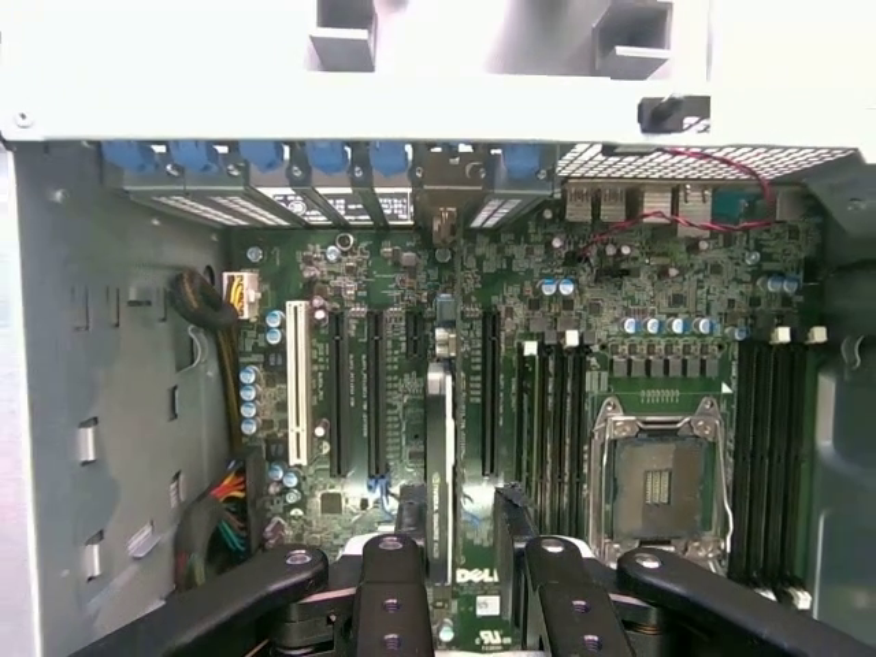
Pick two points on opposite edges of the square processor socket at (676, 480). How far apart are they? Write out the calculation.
True size ≈ 7.8 cm
Edge pixels: (589, 478), (725, 482)
Apparent size = √((725 − 589)² + (482 − 478)²) = 136 px
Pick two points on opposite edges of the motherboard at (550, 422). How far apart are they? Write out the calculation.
True size ≈ 29.9 cm
Edge pixels: (264, 450), (802, 398)
Apparent size = √((802 − 264)² + (450 − 398)²) = 541 px
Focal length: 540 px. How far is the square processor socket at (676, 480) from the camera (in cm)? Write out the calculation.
Distance from the camera = focal length × true size ÷ apparent size = 540 × 7.8 ÷ 136 = 31.0 cm
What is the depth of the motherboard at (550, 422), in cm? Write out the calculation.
Distance from the camera = focal length × true size ÷ apparent size = 540 × 29.9 ÷ 541 = 29.8 cm
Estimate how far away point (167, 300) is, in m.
0.226
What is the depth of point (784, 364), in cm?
29.6
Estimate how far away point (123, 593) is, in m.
0.192
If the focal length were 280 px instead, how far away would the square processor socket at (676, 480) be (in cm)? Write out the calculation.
Distance from the camera = focal length × true size ÷ apparent size = 280 × 7.8 ÷ 136 = 16.1 cm
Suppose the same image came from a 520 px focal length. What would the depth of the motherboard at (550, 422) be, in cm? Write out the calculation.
Distance from the camera = focal length × true size ÷ apparent size = 520 × 29.9 ÷ 541 = 28.7 cm
